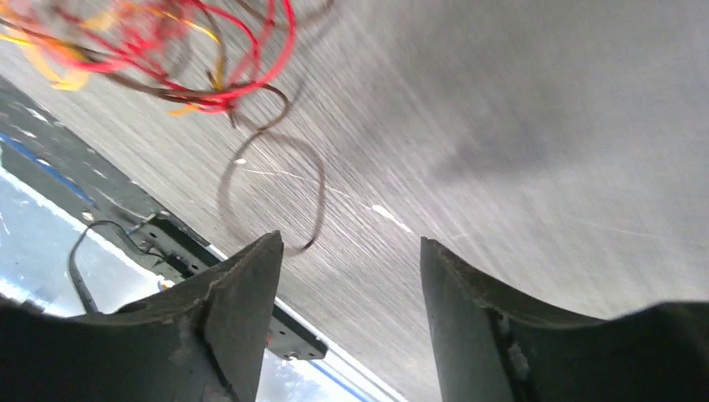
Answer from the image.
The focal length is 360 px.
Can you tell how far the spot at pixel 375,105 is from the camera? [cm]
15.5cm, roughly.
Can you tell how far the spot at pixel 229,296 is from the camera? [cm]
9.0cm, roughly.
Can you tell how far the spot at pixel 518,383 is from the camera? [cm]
6.4cm, roughly.
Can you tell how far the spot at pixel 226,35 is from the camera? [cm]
15.2cm, roughly.
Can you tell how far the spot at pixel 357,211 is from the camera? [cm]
20.4cm, roughly.
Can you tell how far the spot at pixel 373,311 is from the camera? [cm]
27.6cm, roughly.
